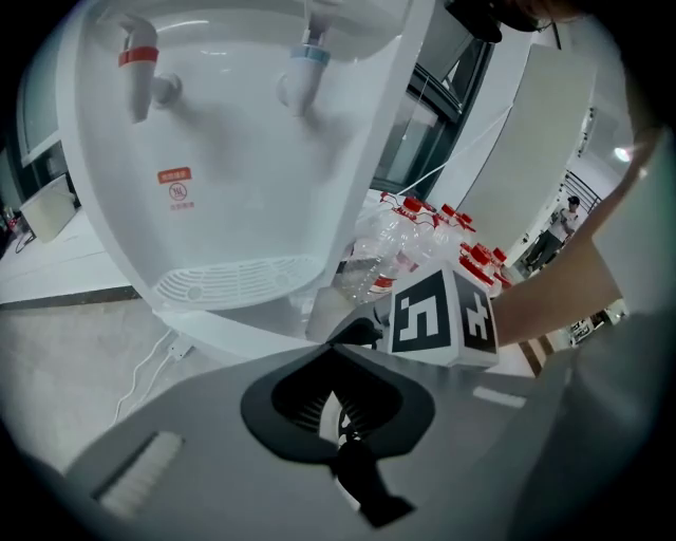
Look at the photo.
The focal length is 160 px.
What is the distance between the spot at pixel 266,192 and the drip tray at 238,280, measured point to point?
roughly 11.5 centimeters
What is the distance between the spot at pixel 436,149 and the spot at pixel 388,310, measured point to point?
roughly 131.3 centimeters
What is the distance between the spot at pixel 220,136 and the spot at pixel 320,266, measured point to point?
roughly 20.1 centimeters
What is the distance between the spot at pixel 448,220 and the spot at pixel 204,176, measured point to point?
roughly 81.8 centimeters
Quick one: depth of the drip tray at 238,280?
roughly 18.7 centimeters
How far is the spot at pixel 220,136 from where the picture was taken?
roughly 9.5 centimeters
